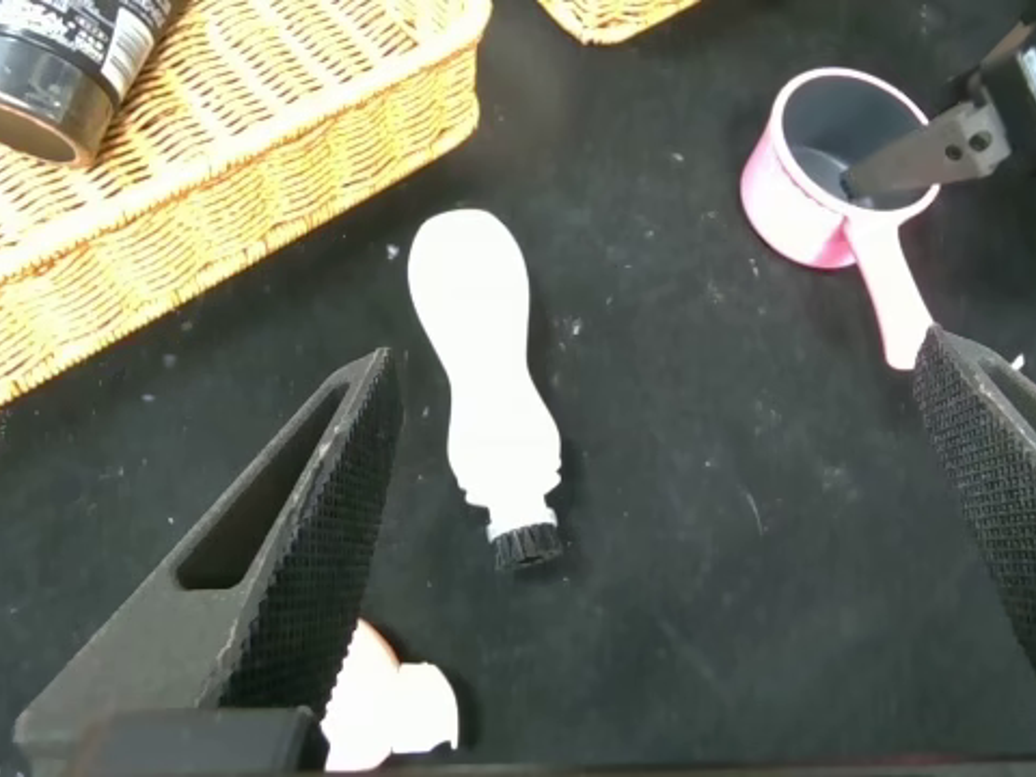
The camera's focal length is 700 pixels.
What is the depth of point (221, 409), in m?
0.280
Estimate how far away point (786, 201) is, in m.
0.330
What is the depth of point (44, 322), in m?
0.248
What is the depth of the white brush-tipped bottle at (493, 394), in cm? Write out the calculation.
Actual size ~ 14.7 cm
Opposite edges: (453, 211), (530, 561)
Apparent size = sqrt((530 - 453)**2 + (561 - 211)**2) = 358 px
Depth = focal length * actual size / apparent size = 700 * 14.7 / 358 = 28.7 cm
